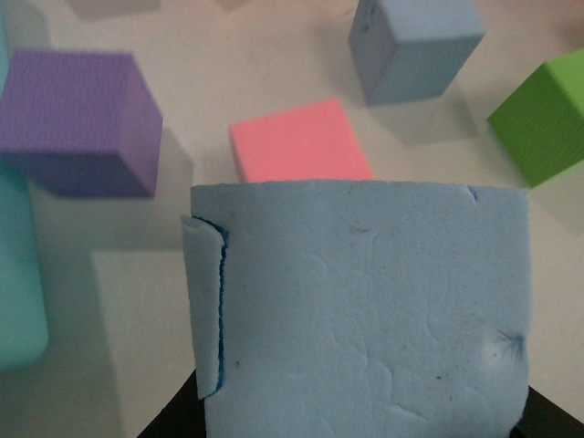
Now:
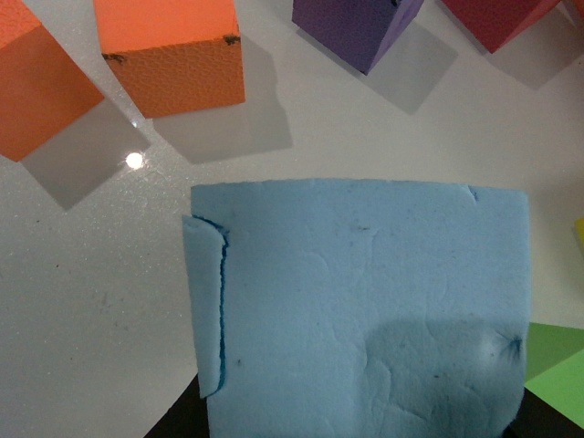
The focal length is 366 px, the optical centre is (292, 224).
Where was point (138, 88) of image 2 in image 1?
out of view
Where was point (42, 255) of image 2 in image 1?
[214, 35]
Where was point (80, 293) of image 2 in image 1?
[241, 59]
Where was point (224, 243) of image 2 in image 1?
moved
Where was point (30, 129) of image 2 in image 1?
out of view
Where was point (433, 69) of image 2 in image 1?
out of view
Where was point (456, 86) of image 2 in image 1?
out of view
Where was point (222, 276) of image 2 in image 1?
moved
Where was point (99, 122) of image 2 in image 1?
out of view
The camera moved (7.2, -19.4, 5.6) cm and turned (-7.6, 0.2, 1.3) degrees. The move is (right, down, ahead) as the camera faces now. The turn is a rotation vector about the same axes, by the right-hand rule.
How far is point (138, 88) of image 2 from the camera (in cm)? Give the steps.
In image 1: out of view, so can't triangulate
Depth by eye ≈ 17.7 cm
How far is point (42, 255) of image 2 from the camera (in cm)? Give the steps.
In image 1: (214, 35)
Lens distortion: small
Corrected for the turn = (214, 35) rotated by (7.6, -0.2, -1.3) degrees = (201, -30)
Parallax in y = -30 - 255 = -285 px
Pixels from centre = -30 - 224 = -254 px
Depth = (focal length · move down - pixels from centre · move ahead) / parallax = (366 · (-19.4) - (-254) · 5.6) / (-285) = (-7100.4 - (-1422.4)) / (-285) = -5678 / (-285) = 19.9 cm
